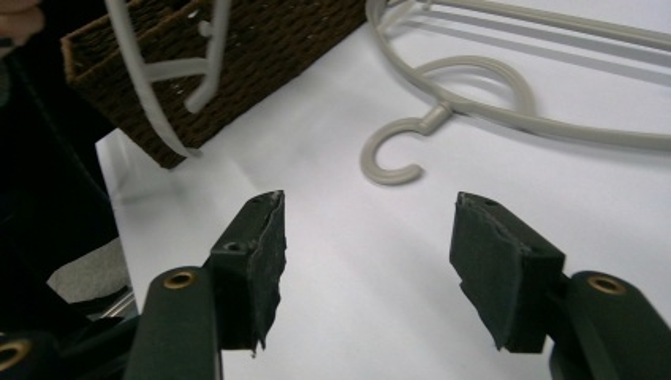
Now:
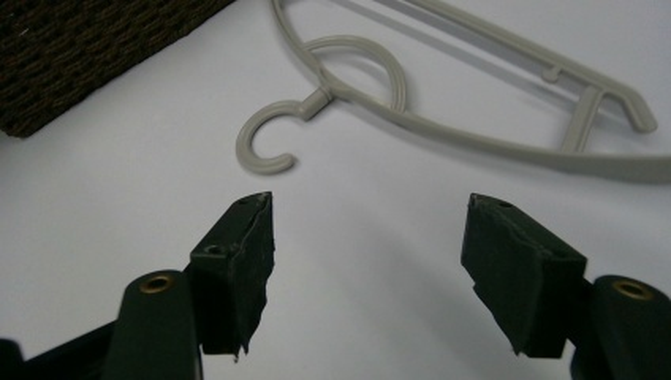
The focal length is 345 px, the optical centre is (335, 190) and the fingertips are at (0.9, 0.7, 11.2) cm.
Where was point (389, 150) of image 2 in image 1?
[518, 155]
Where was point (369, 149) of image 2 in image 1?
[497, 156]
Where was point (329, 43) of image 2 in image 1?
[440, 65]
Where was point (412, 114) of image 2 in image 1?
[534, 116]
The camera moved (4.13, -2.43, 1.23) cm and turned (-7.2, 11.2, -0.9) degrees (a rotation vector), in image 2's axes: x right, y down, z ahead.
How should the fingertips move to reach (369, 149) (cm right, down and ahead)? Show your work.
Same point in image 1: (497, 156)
Lens distortion: small
With the camera's turn undone = (497, 156) rotated by (7.2, -11.2, 0.9) degrees = (424, 117)
Disparity in x = 424 - 369 = 55 px
Pixels from centre = 424 - 335 = 89 px
Depth = (focal length * move right - pixels from centre * move ahead) / disparity = (345 * 4.13 - 89 * 1.23) / 55 = (1424.85 - 109.47) / 55 = 1315.38 / 55 = 23.9 cm
Right of the camera = (x - centre x) * depth / focal length = (369 - 335) * 23.9 / 345 = 2.4 cm
Down from the camera = (y - centre y) * depth / focal length = (149 - 190) * 23.9 / 345 = -2.8 cm
From the fingertips = (right, down, depth) - fingertips = (2.4, -2.8, 23.9) - (0.9, 0.7, 11.2) = (1.5, -3.5, 12.7) cm
Is that point where the fingertips would close? no
